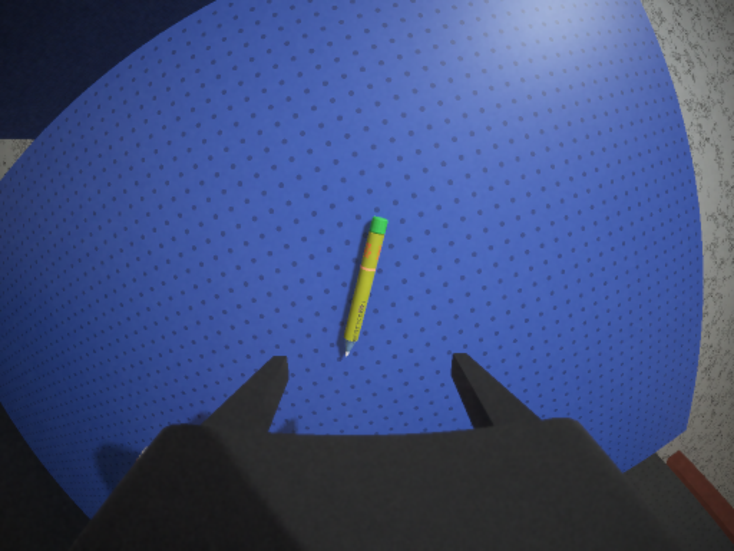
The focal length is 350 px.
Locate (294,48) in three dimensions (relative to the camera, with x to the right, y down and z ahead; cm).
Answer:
(-5.2, -16.3, 21.2)

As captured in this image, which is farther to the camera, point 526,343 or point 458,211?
point 526,343

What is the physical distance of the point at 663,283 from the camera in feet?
0.86

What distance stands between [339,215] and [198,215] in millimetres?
108

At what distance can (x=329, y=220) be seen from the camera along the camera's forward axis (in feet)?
0.81

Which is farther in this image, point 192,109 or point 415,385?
point 415,385

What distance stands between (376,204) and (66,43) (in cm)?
60.4

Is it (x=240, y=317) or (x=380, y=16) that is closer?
(x=380, y=16)

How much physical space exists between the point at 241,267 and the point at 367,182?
0.370 feet

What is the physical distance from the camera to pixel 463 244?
0.25 meters

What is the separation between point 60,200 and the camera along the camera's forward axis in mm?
234

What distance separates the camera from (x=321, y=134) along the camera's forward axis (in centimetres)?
22.9

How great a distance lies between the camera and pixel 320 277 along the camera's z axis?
25.6 centimetres

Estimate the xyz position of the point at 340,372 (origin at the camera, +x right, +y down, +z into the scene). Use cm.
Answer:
(-2.2, 7.9, 27.7)

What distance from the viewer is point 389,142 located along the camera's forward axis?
231mm

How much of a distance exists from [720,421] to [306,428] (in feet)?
8.93

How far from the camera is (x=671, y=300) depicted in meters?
0.27
